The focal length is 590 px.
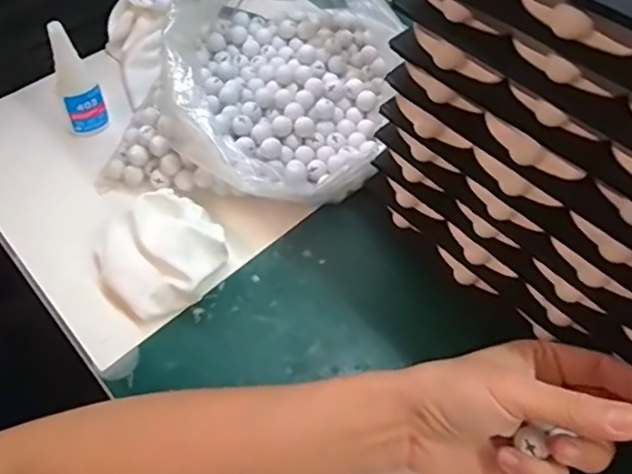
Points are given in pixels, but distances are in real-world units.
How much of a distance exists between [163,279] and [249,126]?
13.9cm

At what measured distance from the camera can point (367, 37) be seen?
54.5cm

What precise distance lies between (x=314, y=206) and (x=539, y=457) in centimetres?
22.8

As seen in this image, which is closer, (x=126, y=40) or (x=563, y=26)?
(x=563, y=26)

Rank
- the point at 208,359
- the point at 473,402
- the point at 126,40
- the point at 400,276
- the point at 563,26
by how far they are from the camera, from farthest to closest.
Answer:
the point at 126,40
the point at 400,276
the point at 208,359
the point at 473,402
the point at 563,26

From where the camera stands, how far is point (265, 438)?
1.034ft

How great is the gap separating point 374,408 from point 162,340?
0.517 ft

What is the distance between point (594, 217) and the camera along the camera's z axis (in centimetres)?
31.9

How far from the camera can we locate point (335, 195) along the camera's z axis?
43.9 centimetres

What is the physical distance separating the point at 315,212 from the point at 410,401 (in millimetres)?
187

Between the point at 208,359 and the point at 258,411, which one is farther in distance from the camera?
the point at 208,359

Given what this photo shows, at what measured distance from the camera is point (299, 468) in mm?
322

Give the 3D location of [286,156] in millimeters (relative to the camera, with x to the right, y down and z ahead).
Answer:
(-23, -64, 458)

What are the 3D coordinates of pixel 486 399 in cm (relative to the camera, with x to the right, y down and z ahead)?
(8.2, 7.8, 30.2)

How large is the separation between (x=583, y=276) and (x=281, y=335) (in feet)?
0.615

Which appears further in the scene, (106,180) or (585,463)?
(106,180)

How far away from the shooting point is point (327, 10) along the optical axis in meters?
0.535

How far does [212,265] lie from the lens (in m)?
0.413

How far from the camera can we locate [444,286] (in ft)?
1.389

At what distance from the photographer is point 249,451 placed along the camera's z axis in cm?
31.5

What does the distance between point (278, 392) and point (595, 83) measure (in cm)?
22.1

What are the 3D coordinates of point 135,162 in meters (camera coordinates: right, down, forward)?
(-0.145, -0.060, 0.461)

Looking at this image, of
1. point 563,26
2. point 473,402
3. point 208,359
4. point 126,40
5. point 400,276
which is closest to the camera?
point 563,26
